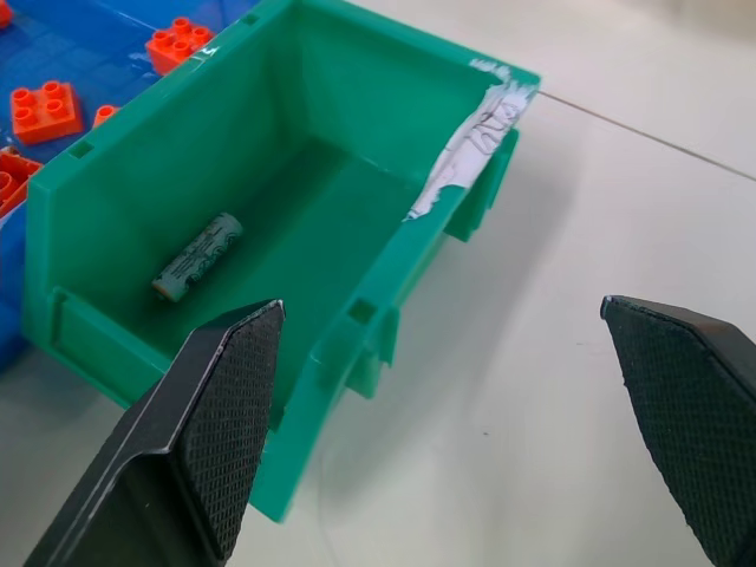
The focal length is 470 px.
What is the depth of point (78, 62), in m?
0.28
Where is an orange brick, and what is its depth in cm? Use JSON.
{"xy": [45, 115], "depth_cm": 24.7}
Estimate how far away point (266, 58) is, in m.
0.23
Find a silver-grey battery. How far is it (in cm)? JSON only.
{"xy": [210, 245], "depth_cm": 22.2}
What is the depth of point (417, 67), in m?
0.21
